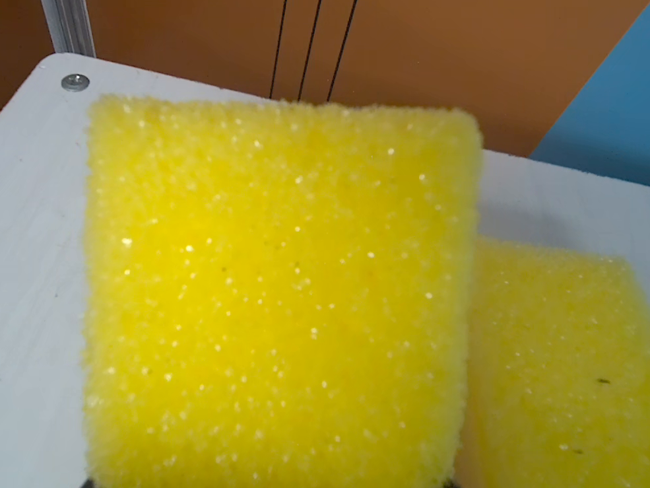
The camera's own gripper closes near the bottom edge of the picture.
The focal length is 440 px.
**distance gripper fingertips→the yellow sponge near (276, 305)? No need to be exact. Don't use digits.**
five centimetres

